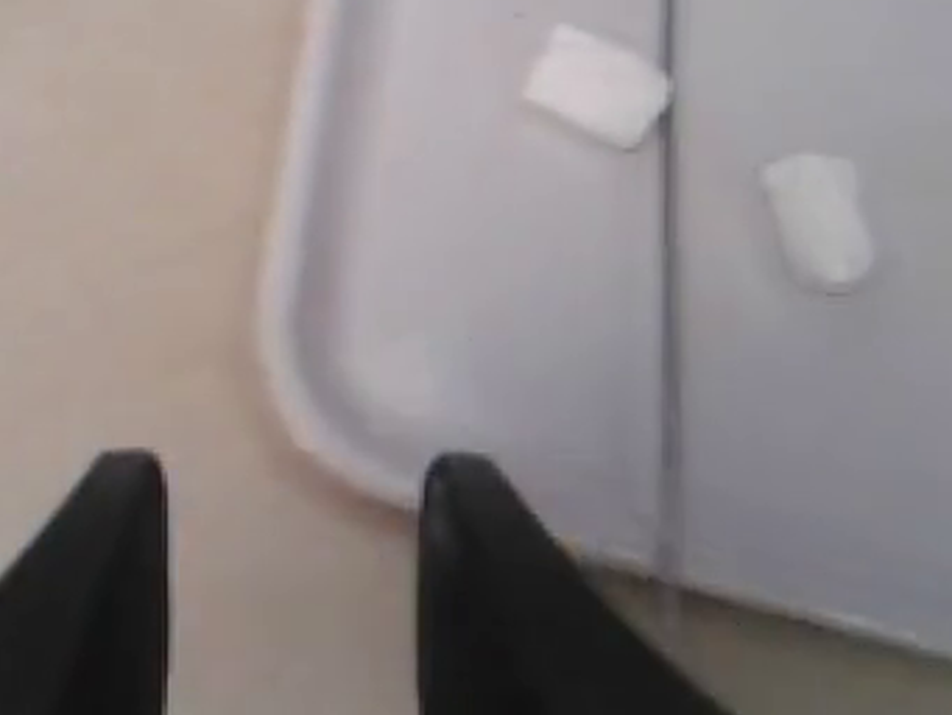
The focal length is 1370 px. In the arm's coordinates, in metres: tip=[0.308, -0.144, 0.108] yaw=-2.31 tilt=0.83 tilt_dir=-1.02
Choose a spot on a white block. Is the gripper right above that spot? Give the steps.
White block: at (598, 85)
Where the gripper would land: (83, 676)
Gap right in the image ≈ 0.106 m
Gap up in the image ≈ 0.125 m
Image right, in the arm's axes = (cos(yaw), sin(yaw)) = (cos(-2.31), sin(-2.31)) = (-0.674, -0.739)
Image up, in the arm's axes = (-sin(yaw), cos(yaw)) = (0.739, -0.674)
Move = gap right × image right + gap up × image up = 0.106 × (-0.674, -0.739) + 0.125 × (0.739, -0.674) = (0.021, -0.163) m
New position = tip + move = (0.308, -0.144) + (0.021, -0.163) = (0.329, -0.307) m
Distance to move = √(0.021² + (-0.163)²) = 0.164 m
Lined up (within 0.02 m)? 0.164 ≥ 0.02, so no
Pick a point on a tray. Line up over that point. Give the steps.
Tray: at (939, 467)
Where the gripper would land: (83, 676)
Gap right in the image ≈ 0.172 m
Gap up in the image ≈ 0.044 m
Image right, in the arm's axes = (cos(yaw), sin(yaw)) = (cos(-2.31), sin(-2.31)) = (-0.674, -0.739)
Image up, in the arm's axes = (-sin(yaw), cos(yaw)) = (0.739, -0.674)
Move = gap right × image right + gap up × image up = 0.172 × (-0.674, -0.739) + 0.044 × (0.739, -0.674) = (-0.083, -0.157) m
New position = tip + move = (0.308, -0.144) + (-0.083, -0.157) = (0.225, -0.301) m
Distance to move = √((-0.083)² + (-0.157)²) = 0.178 m
Already lined up (within 0.02 m)? 0.178 ≥ 0.02, so no
